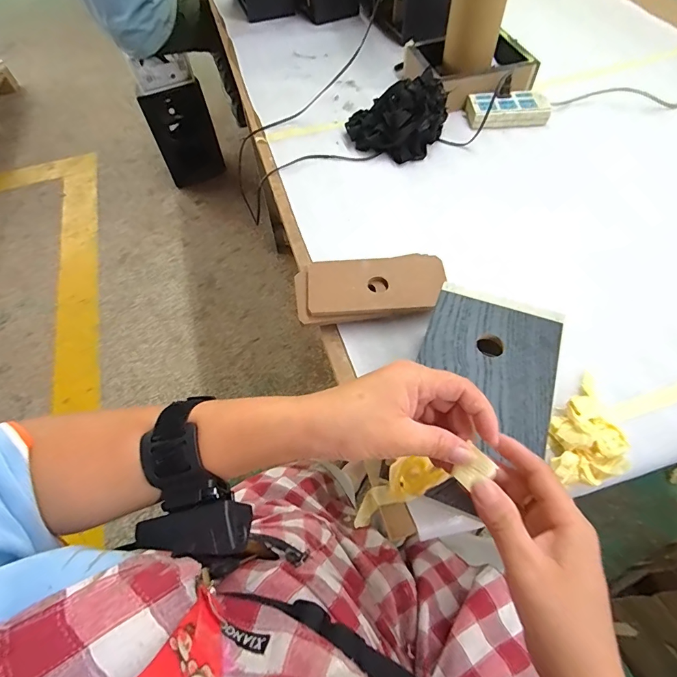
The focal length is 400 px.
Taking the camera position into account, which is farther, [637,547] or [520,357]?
[637,547]

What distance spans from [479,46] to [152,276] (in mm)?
1317

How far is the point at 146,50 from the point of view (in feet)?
4.598

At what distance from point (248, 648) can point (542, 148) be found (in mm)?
895

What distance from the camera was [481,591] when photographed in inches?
16.88

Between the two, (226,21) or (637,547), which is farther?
(226,21)

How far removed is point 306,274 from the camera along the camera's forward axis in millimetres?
578

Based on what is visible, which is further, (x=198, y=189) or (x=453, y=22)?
(x=198, y=189)

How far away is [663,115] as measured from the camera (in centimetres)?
79.3

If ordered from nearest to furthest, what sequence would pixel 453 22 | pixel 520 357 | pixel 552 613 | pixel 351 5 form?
pixel 552 613
pixel 520 357
pixel 453 22
pixel 351 5

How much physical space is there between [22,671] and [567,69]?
1.220m

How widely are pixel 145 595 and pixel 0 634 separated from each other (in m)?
0.060

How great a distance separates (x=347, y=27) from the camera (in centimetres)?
108.4

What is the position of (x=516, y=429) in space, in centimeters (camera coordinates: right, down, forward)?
(16.3, 8.3, 36.5)

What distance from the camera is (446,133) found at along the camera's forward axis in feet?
2.636

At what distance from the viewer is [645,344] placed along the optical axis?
0.539 m

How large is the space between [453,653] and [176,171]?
207.9cm

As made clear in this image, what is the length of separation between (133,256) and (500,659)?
1733mm

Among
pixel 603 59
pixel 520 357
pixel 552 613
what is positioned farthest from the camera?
pixel 603 59

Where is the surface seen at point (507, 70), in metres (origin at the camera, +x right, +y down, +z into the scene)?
(0.330, -0.525, 0.780)

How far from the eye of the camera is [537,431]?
363 millimetres

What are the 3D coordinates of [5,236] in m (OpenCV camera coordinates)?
(-1.468, -0.447, 1.757)

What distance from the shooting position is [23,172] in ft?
6.386
